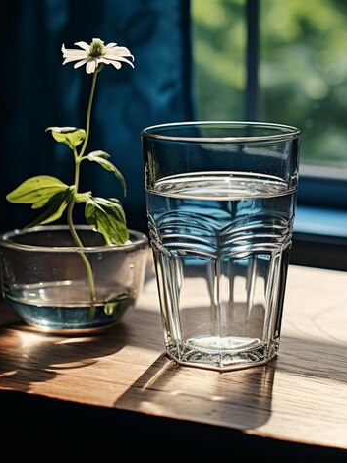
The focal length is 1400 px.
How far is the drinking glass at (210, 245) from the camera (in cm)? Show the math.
Edge pixels: (219, 122), (219, 369)
Physical span ≈ 13.1 cm
Span in the image = 369 − 122 = 247 px
Distance from the camera = focal length × physical span / span in the image = 1400 × 13.1 / 247 = 74.3 cm
